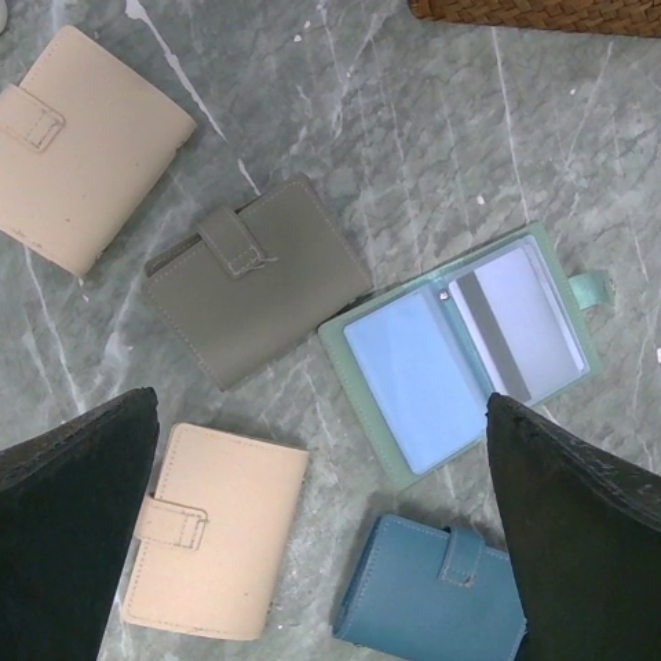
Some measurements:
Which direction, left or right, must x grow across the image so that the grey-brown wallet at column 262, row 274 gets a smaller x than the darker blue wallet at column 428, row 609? Right.
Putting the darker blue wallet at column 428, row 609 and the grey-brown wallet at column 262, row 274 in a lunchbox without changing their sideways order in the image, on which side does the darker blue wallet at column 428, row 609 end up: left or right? Right.
